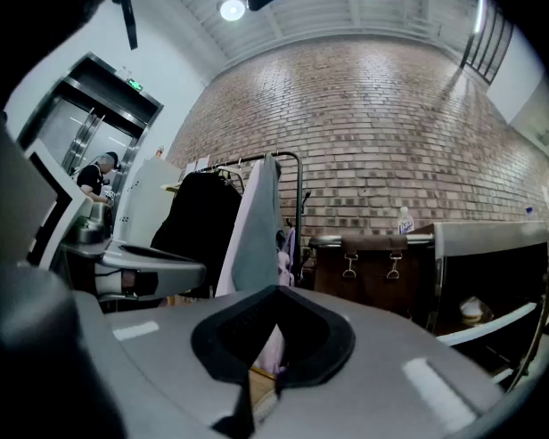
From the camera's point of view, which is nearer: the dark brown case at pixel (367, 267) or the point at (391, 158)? The dark brown case at pixel (367, 267).
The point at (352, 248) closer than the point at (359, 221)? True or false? True.
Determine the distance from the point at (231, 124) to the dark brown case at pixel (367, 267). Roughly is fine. 177 cm.
